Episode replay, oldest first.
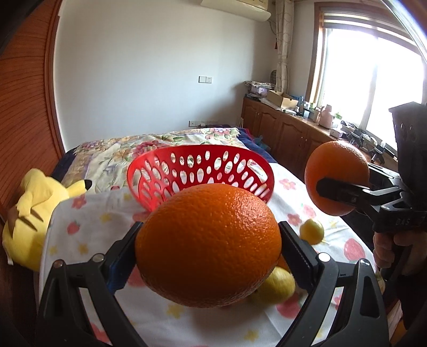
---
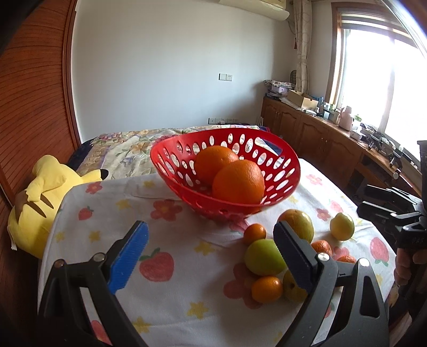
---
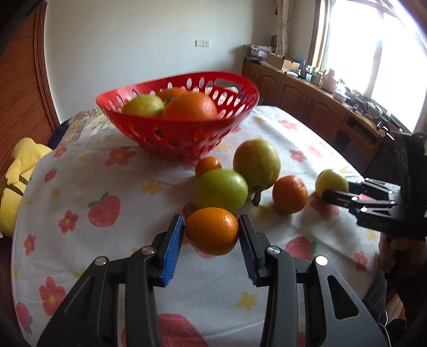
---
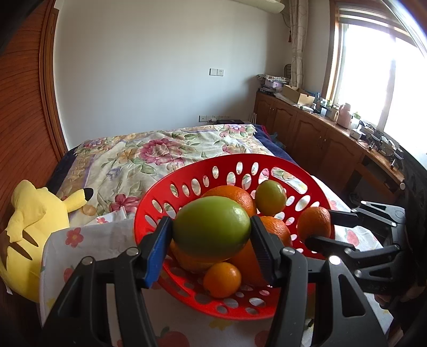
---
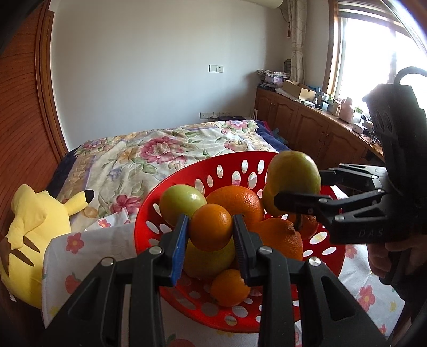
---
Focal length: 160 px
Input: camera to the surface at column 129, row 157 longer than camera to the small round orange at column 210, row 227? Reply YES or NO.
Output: YES
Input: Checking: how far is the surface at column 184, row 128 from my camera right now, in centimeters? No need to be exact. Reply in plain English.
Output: The camera is separated from the surface at column 184, row 128 by 114 centimetres.
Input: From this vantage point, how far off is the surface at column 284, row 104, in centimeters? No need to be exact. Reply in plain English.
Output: The distance between the lens and the surface at column 284, row 104 is 151 centimetres.
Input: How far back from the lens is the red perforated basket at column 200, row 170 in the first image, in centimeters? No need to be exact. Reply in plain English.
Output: The red perforated basket at column 200, row 170 in the first image has a depth from the camera of 38 centimetres.
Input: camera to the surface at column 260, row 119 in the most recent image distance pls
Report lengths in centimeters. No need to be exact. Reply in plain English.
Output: Along the camera's viewing axis, the surface at column 260, row 119 in the most recent image is 199 centimetres out.
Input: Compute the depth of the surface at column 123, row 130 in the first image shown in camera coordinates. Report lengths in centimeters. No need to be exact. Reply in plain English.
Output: The surface at column 123, row 130 in the first image shown is at a depth of 176 centimetres.
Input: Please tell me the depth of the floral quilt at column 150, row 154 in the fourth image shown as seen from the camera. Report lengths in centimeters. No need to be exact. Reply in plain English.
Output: In camera coordinates, the floral quilt at column 150, row 154 in the fourth image shown has a depth of 90 centimetres.
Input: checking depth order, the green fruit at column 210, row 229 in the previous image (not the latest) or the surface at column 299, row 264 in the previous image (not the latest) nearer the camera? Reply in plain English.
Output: Comparing the green fruit at column 210, row 229 in the previous image (not the latest) and the surface at column 299, row 264 in the previous image (not the latest), the smaller distance from the camera belongs to the surface at column 299, row 264 in the previous image (not the latest).
